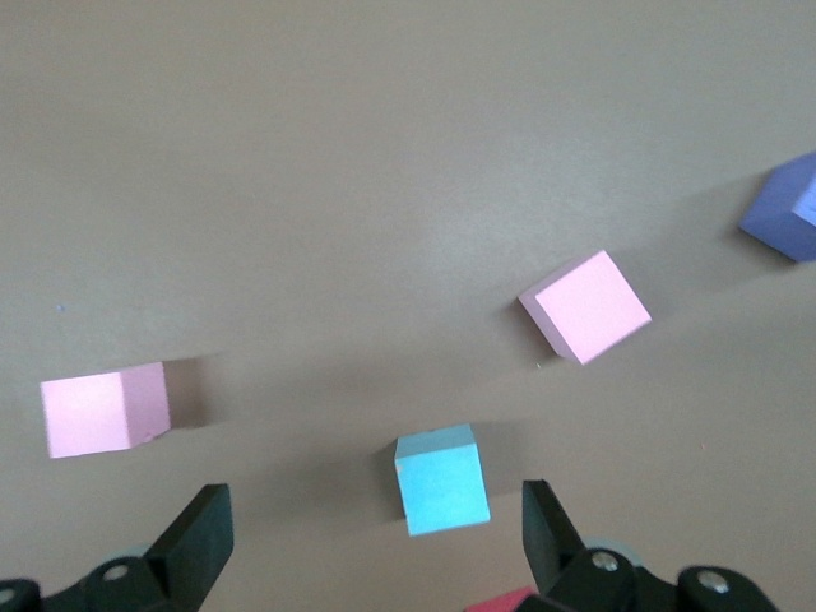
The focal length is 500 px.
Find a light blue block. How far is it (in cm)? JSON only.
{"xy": [437, 464], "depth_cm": 36.2}
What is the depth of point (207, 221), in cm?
42.2
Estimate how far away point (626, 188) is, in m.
0.41
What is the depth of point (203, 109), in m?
0.42
